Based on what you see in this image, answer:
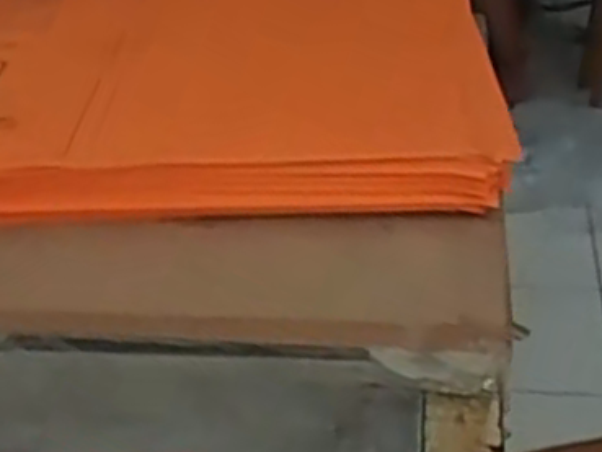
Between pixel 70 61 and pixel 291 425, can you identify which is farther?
pixel 70 61

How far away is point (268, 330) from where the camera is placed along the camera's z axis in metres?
0.537

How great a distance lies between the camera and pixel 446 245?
23.34 inches

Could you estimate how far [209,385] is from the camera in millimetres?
507

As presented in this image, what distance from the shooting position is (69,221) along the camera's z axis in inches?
24.44

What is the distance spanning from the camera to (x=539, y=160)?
233.2 cm

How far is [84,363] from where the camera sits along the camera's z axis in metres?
0.520

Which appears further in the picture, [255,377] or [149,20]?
[149,20]

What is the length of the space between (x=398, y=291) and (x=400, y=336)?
0.038 meters

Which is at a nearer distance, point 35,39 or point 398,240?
point 398,240

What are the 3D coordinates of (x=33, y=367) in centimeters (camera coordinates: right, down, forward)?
(-13.5, 7.1, 51.9)

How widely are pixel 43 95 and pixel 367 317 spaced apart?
327mm

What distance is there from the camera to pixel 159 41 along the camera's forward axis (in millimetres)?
797

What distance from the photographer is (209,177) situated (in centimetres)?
62.3

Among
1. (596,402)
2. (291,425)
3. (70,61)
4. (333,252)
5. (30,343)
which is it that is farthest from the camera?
(596,402)

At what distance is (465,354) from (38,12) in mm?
505

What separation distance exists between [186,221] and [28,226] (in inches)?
3.82

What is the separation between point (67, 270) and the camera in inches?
22.89

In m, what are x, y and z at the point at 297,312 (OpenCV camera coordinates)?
(-0.002, 0.045, 0.548)

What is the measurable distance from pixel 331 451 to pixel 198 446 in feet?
0.201

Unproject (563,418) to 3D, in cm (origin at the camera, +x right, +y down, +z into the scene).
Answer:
(42.8, 31.4, 175.5)

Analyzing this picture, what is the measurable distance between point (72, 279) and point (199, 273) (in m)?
0.073

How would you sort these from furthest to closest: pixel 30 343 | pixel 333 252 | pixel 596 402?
pixel 596 402, pixel 333 252, pixel 30 343
